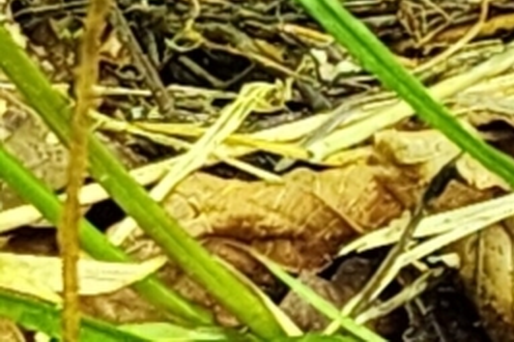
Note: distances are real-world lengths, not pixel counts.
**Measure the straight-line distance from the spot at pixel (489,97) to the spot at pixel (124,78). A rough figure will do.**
3 centimetres

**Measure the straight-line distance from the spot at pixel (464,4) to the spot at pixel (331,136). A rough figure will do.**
3 centimetres

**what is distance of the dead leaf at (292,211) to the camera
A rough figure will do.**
20 centimetres

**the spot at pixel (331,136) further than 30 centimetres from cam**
no

